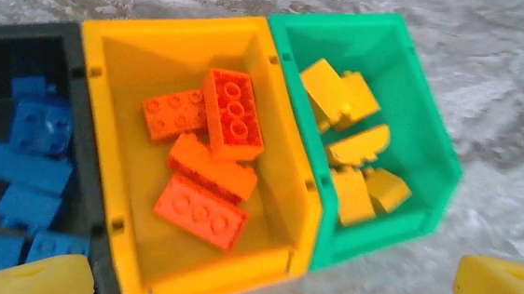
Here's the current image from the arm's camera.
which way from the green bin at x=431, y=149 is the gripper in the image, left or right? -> left
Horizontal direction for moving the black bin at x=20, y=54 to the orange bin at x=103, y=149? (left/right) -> right
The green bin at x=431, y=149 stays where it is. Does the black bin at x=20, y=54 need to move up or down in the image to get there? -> down
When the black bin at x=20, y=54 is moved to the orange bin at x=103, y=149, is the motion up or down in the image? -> down
